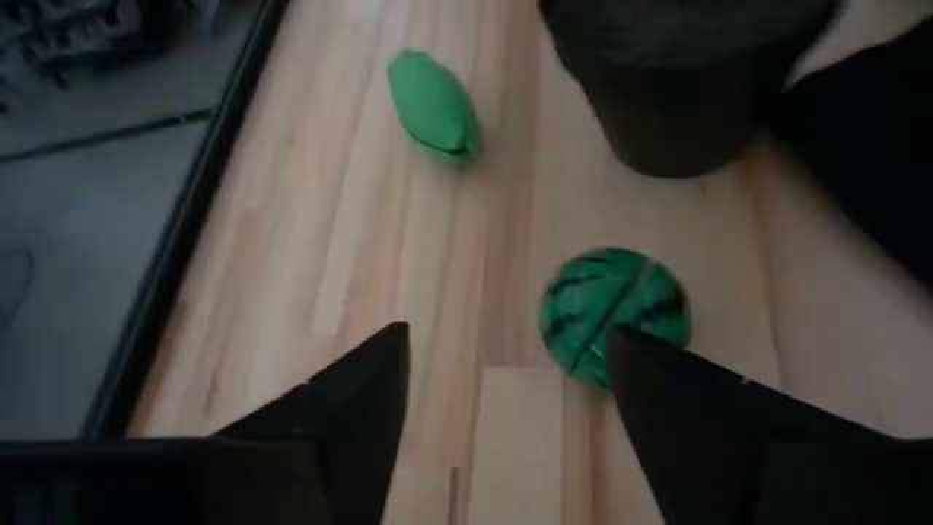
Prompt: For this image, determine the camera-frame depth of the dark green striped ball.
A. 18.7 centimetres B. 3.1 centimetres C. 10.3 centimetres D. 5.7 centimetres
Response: A. 18.7 centimetres

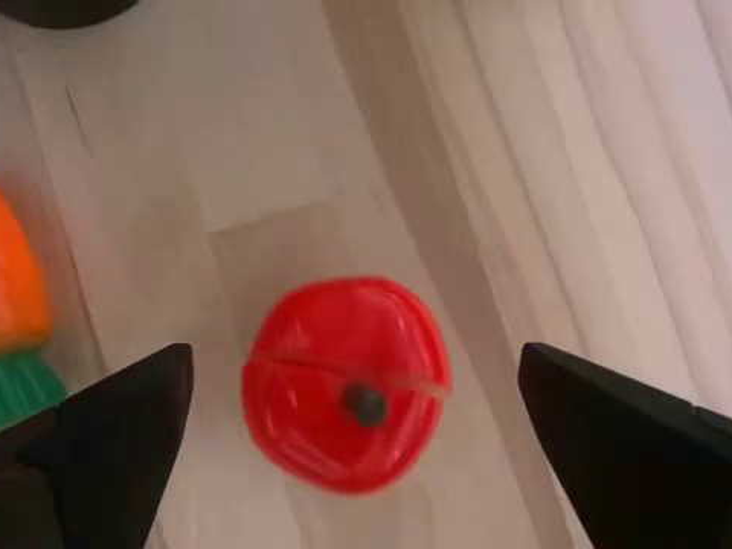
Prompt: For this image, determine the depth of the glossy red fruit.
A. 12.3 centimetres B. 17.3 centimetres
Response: A. 12.3 centimetres

